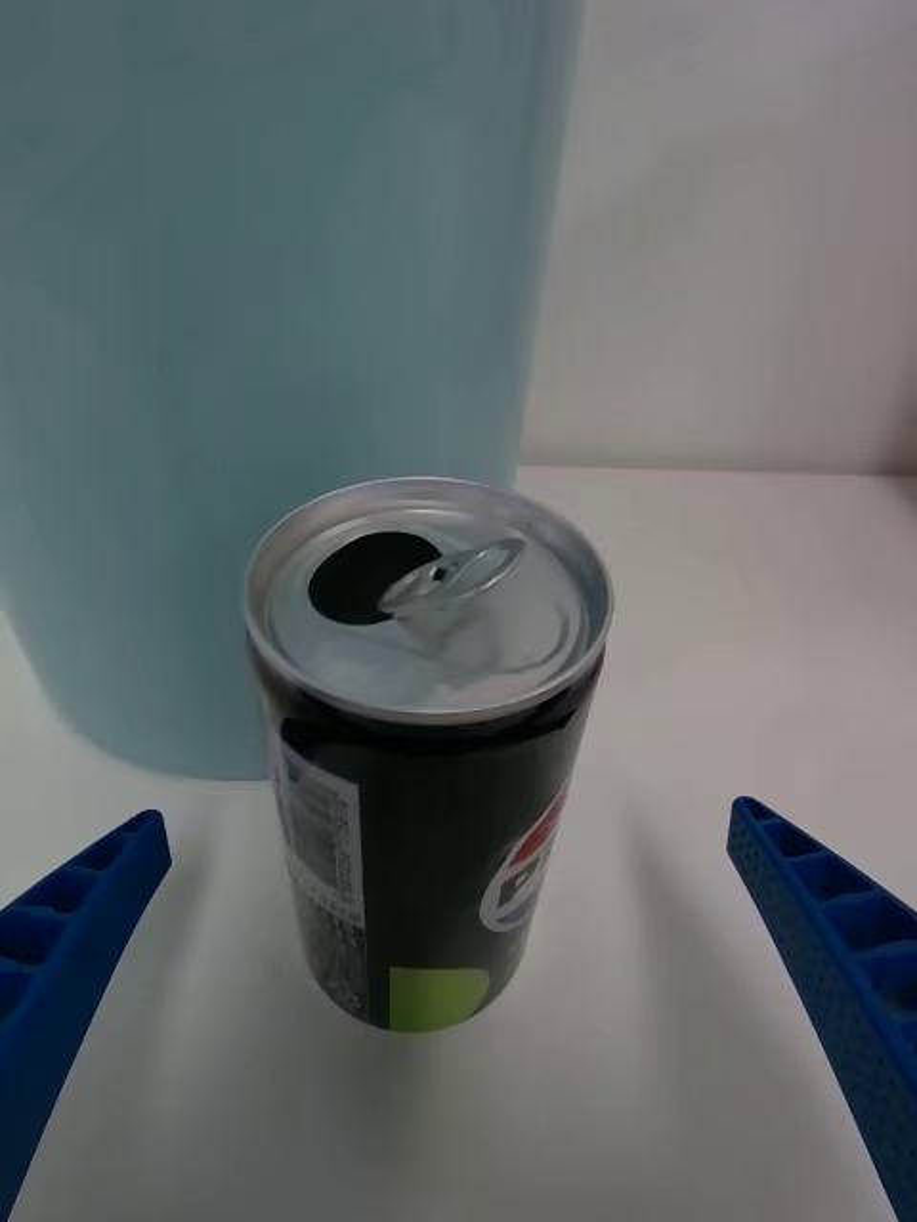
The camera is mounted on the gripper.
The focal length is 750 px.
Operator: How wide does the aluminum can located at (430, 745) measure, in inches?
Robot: roughly 1.9 in
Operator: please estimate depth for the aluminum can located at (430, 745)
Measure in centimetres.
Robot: roughly 9.4 cm
